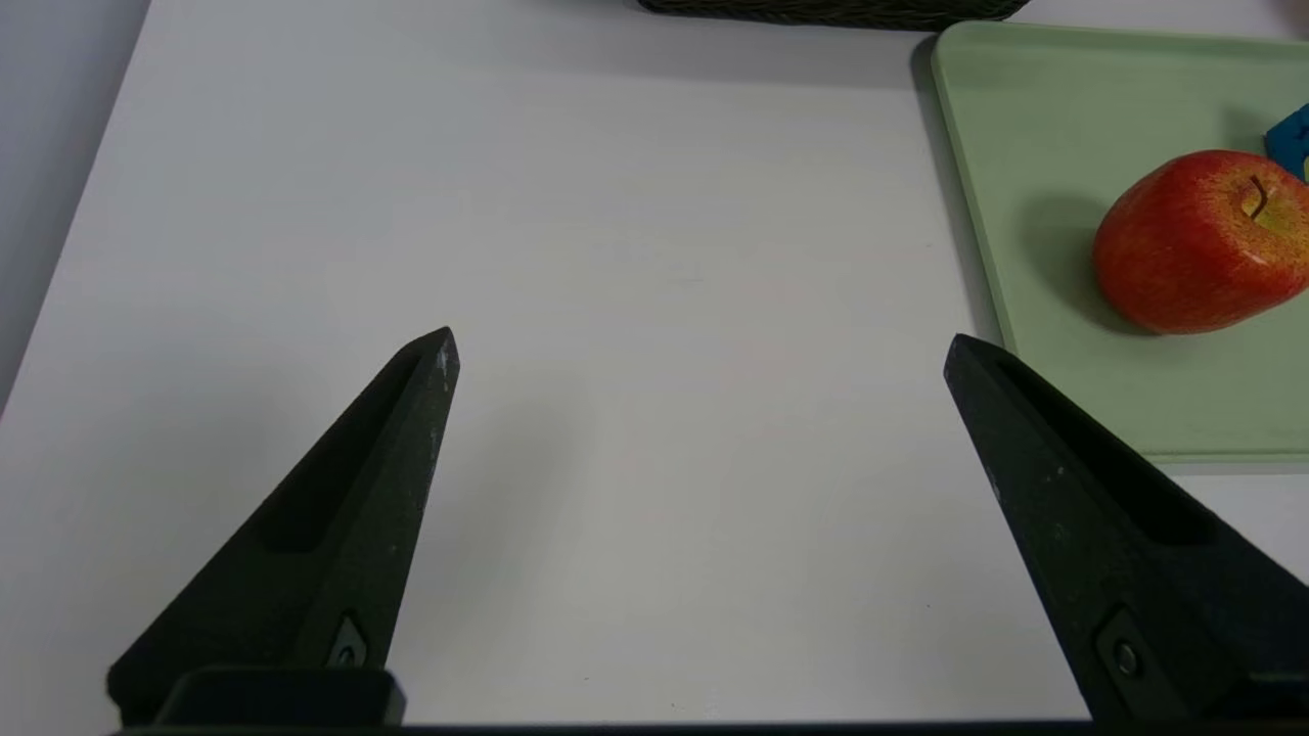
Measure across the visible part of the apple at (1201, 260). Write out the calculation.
Physical size: about 7.7 cm
Edges: (1201, 151), (1201, 331)
Apparent size = 331 - 151 = 180 px
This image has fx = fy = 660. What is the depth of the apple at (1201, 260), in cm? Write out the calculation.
Depth = focal length * physical size / apparent size = 660 * 7.7 / 180 = 28.2 cm
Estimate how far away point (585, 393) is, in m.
0.28
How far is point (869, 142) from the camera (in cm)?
35.1
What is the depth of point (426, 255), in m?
0.30
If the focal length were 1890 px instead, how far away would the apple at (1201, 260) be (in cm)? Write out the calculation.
Depth = focal length * physical size / apparent size = 1890 * 7.7 / 180 = 80.8 cm
